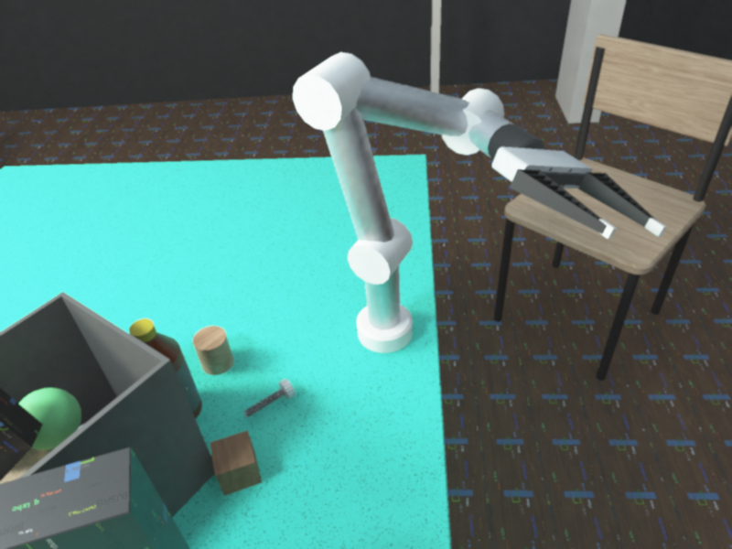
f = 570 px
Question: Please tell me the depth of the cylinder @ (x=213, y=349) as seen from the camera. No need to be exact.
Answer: 0.83 m

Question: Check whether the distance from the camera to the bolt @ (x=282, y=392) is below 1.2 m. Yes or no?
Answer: yes

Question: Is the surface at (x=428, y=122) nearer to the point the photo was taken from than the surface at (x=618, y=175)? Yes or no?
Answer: yes

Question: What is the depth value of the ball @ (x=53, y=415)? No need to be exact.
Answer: 0.61 m

